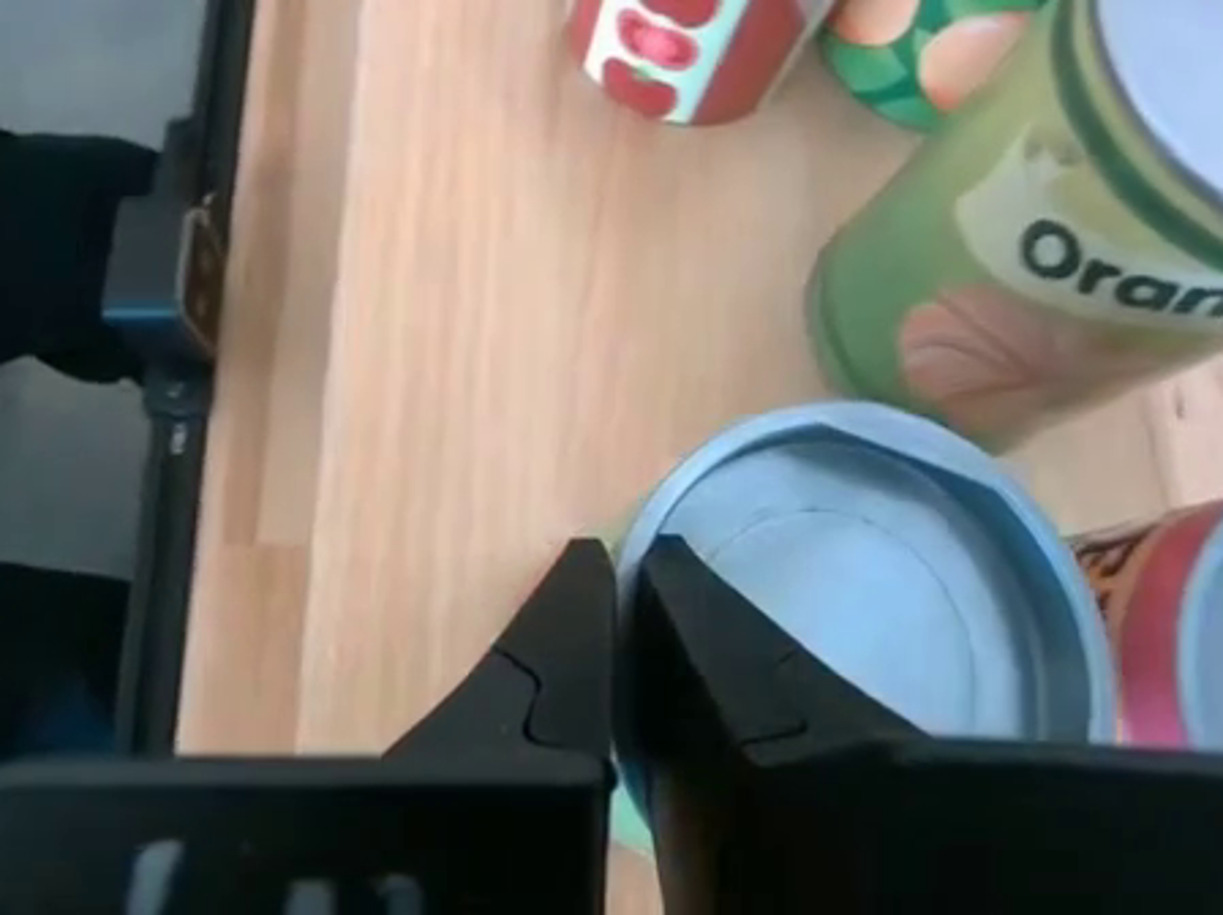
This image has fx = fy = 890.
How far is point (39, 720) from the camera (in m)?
0.482
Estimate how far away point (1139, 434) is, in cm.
20.8
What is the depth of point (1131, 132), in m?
0.118
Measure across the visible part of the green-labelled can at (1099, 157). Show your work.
True size ~ 5.9 cm
Edge pixels: (1038, 14), (1185, 360)
Apparent size = sqrt((1185 - 1038)**2 + (360 - 14)**2) = 376 px
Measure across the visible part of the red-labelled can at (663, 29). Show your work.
True size ~ 5.8 cm
Edge pixels: (567, 29), (815, 29)
Apparent size = 815 - 567 = 248 px
